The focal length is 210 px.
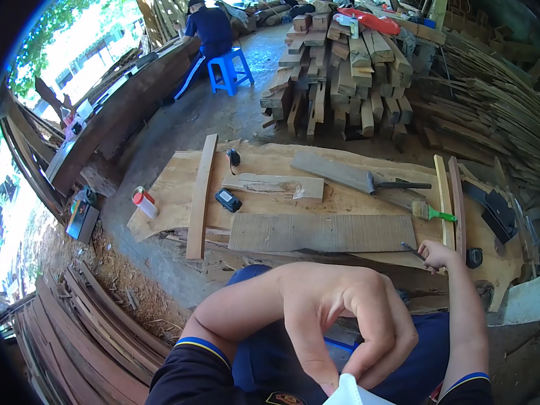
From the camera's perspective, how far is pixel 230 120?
66.17 inches

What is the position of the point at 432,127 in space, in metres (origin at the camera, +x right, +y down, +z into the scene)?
(1.293, -0.634, 1.220)

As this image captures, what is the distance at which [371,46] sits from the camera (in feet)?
2.96

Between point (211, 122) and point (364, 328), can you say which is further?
point (211, 122)

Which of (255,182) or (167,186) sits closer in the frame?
(255,182)

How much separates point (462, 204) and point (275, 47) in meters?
3.04

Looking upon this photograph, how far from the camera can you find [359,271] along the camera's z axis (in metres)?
0.13

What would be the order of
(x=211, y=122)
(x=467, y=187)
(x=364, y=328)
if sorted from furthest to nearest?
(x=211, y=122) → (x=467, y=187) → (x=364, y=328)

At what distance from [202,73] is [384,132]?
1775 millimetres

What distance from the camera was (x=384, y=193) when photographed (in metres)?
0.67

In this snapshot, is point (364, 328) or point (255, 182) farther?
point (255, 182)

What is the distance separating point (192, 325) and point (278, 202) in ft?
1.65

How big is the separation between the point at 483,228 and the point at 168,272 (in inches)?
65.42

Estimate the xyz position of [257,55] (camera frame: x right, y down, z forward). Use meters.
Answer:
(-0.229, -2.006, 2.324)

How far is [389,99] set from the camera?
108.6 cm

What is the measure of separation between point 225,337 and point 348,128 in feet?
4.65

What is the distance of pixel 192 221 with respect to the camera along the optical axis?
2.249ft

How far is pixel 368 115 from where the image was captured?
108.7cm

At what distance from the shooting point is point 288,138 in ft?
4.73

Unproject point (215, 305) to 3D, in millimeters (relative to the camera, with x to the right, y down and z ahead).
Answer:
(-83, 147, 267)

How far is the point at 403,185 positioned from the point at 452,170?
31.4 cm

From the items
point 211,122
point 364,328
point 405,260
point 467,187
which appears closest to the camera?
point 364,328

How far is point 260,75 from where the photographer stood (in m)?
1.99
